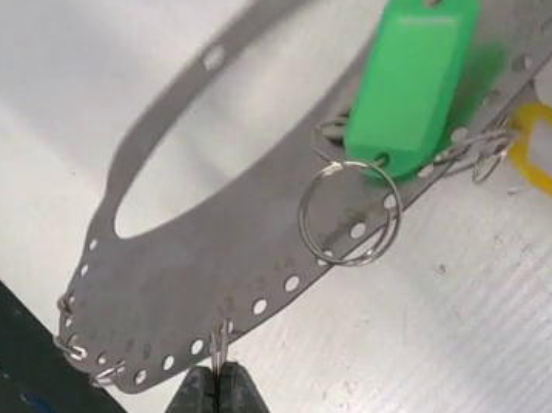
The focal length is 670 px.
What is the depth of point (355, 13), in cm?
20.9
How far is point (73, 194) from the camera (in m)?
0.32
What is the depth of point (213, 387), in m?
0.13
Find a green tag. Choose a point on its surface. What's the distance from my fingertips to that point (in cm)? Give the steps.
Where the fingertips would meet: at (219, 378), depth ≈ 14.9 cm
Green tag: at (429, 14), depth ≈ 13.3 cm
Forward = object depth - fingertip depth = 13.3 - 14.9 = -1.6 cm
Right of the fingertips ≈ 4.2 cm
Down from the fingertips ≈ -7.5 cm
Distance = √(forward² + right² + down²) = √((-1.6)² + 4.2² + (-7.5)²) = 8.7 cm
